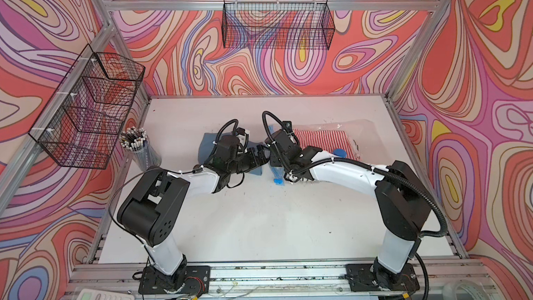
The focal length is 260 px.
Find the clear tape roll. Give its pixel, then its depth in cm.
(465, 299), 72.2 cm
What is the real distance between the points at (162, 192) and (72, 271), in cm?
52.0
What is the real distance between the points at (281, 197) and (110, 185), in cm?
64.9
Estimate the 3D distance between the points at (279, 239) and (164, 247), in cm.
39.7
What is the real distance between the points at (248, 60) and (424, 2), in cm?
69.0
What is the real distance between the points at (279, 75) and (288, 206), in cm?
58.7
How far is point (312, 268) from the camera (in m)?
0.781
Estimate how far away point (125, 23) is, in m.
0.974
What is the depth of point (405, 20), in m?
0.983
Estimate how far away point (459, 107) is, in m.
0.837
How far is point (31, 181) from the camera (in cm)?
64.3
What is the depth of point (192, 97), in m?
1.262
